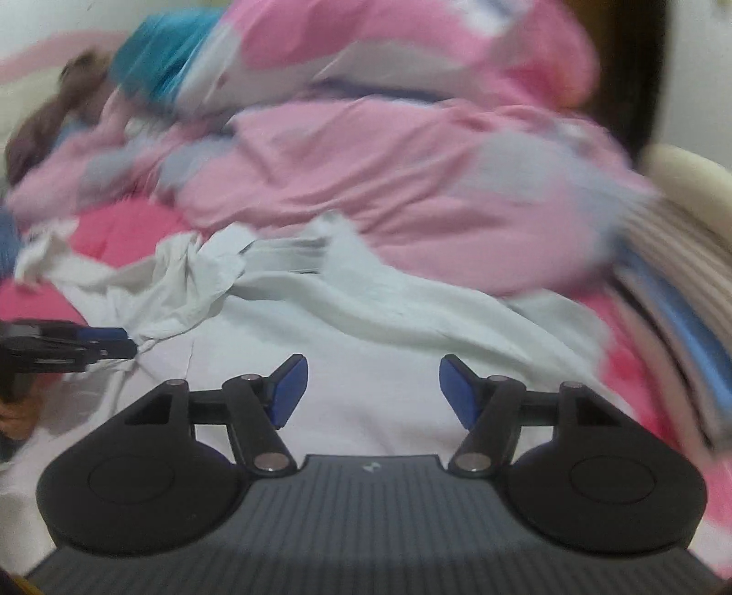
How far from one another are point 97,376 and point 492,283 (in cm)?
42.2

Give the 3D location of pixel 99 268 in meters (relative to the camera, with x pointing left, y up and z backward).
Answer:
(0.409, 0.033, -0.390)

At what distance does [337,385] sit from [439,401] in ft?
0.281

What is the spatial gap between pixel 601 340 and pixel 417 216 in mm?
239

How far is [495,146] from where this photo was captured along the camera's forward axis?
355 millimetres

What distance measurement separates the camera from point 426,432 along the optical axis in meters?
0.235

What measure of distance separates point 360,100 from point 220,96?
0.283 metres

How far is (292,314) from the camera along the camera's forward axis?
1.099 ft

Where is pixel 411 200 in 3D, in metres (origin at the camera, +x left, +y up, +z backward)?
(-0.043, 0.101, -0.376)

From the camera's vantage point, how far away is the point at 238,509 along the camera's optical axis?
0.045 m

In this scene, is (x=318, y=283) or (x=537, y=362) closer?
(x=537, y=362)

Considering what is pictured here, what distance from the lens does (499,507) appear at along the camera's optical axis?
4.6 centimetres

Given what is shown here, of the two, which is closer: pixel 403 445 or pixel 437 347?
pixel 403 445

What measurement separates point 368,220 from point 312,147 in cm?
16.9

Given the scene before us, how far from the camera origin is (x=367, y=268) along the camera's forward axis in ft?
1.167

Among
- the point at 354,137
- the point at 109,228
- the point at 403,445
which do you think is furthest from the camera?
the point at 109,228

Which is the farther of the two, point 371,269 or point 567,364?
point 371,269

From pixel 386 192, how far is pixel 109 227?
22.11 inches

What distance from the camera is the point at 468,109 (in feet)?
1.287

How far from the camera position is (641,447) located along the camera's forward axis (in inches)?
2.02

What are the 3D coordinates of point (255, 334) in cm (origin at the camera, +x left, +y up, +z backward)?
(11.7, -4.4, -32.3)

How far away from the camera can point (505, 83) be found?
364mm

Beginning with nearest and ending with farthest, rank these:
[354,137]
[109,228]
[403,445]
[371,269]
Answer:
[403,445] → [371,269] → [354,137] → [109,228]
